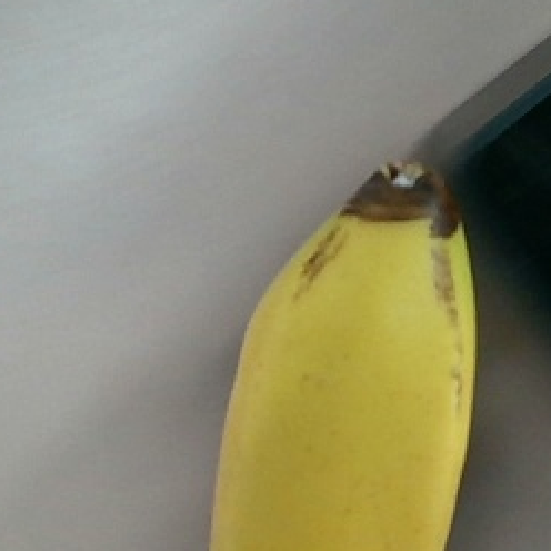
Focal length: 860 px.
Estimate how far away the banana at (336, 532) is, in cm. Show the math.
Actual size ≈ 3.6 cm
Edges: (214, 515), (443, 547)
Size in the image = √((443 − 214)² + (547 − 515)²) = 231 px
Depth = focal length × actual size ÷ size in the image = 860 × 3.6 ÷ 231 = 13.4 cm
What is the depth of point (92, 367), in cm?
31.4
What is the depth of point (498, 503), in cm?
35.3
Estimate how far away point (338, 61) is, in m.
0.29
